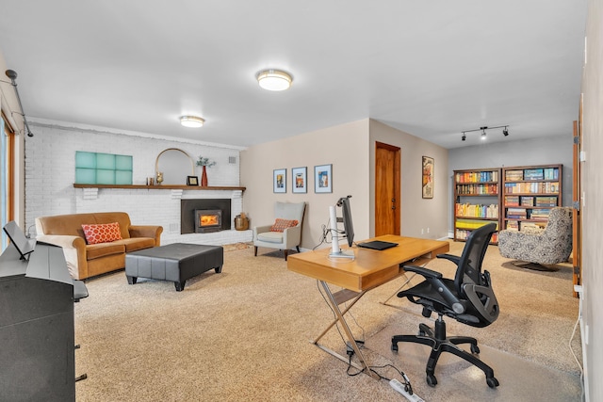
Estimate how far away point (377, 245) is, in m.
2.298
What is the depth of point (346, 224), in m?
1.958
